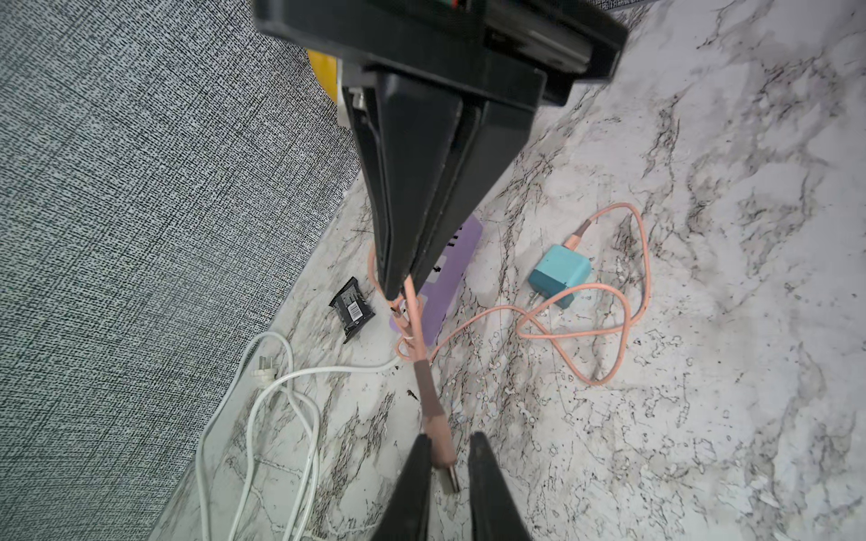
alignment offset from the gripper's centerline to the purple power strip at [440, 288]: Left 0.3cm, down 7.8cm.
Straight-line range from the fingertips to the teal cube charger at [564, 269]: 21.8cm.
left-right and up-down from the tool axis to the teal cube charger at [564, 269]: Right 11.0cm, down 3.2cm.
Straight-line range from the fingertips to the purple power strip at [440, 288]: 24.9cm.
